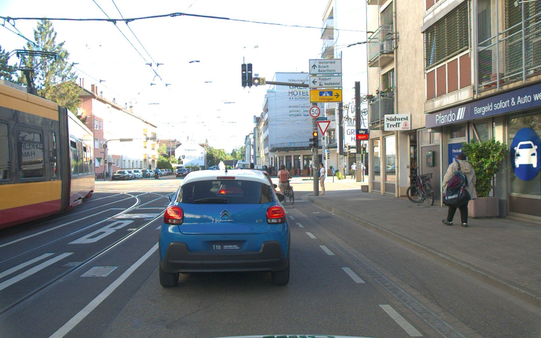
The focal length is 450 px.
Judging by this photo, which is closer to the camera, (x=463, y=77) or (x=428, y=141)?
(x=463, y=77)

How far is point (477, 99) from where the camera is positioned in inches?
472

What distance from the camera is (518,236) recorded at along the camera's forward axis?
28.1 feet

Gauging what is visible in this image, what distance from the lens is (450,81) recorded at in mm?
13161

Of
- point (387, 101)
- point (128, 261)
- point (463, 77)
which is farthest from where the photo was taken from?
point (387, 101)

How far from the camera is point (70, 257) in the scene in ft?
26.2

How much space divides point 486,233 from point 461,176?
4.45ft

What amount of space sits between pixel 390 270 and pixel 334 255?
1.40 meters

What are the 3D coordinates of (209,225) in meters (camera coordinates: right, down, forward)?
(-0.79, 0.69, 5.52)

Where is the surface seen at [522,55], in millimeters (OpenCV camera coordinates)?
(5343, -2288, 9820)

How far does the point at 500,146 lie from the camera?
11381 mm

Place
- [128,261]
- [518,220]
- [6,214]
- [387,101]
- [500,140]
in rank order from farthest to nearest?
1. [387,101]
2. [500,140]
3. [518,220]
4. [6,214]
5. [128,261]

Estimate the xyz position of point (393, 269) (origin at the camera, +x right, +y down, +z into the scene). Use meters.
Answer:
(1.84, 1.52, 7.04)

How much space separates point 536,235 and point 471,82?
4767 mm

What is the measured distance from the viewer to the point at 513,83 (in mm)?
10126

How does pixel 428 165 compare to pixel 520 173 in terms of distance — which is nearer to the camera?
pixel 520 173

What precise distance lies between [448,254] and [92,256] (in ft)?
20.1

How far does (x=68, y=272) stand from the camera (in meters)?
6.78

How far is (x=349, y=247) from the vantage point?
9.09 metres

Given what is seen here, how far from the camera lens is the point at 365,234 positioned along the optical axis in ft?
34.3

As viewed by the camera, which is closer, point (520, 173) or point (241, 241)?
point (241, 241)

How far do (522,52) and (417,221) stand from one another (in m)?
4.33

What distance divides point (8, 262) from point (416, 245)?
7.20 meters
